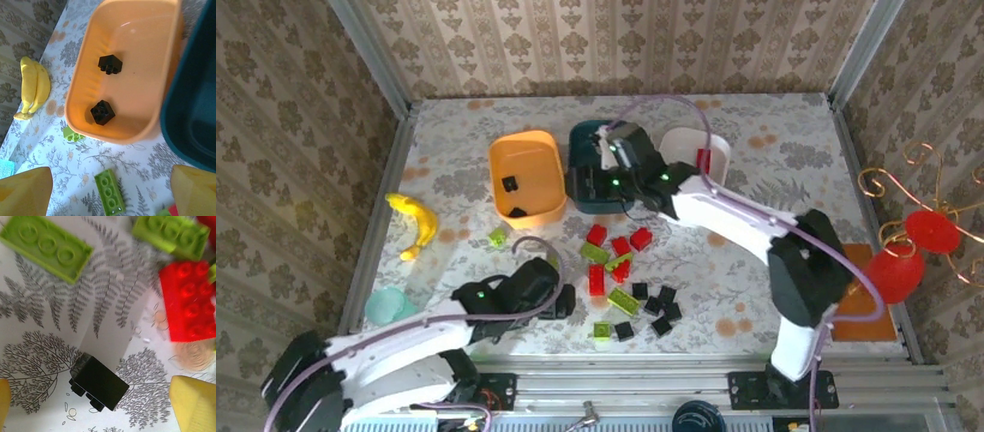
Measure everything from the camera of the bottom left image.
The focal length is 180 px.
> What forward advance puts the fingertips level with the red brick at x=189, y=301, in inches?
2.5
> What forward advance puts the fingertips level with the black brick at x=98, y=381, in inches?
0.6
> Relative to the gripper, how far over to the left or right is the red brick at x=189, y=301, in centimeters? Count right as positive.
+7.8
